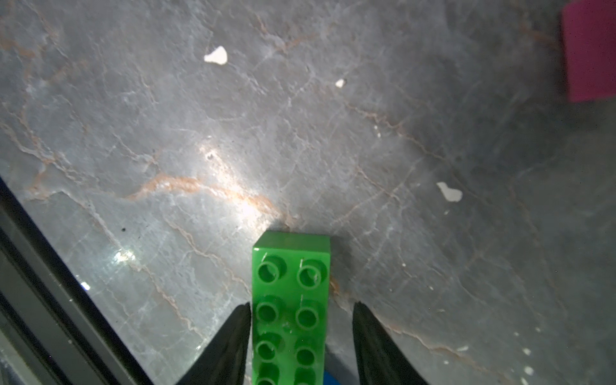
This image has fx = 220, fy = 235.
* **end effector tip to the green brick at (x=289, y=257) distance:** 3 cm
